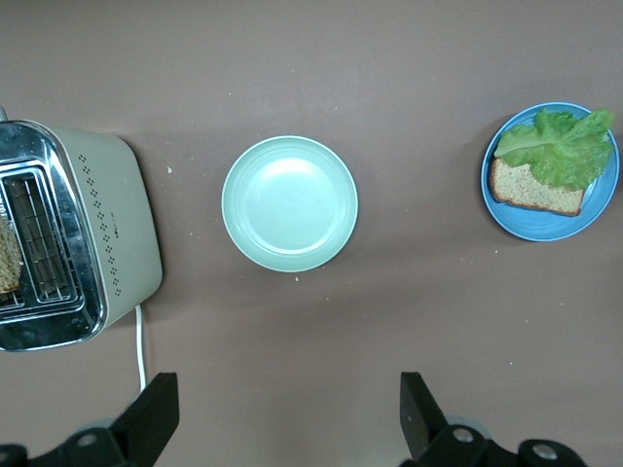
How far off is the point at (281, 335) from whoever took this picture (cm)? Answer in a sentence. I'd say 60.7cm.
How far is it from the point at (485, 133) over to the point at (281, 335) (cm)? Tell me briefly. approx 43.7cm
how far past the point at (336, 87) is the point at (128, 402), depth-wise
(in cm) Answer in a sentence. The point at (128, 402) is 8.7cm farther back.
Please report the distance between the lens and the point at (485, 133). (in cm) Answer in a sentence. The depth is 55.2cm.
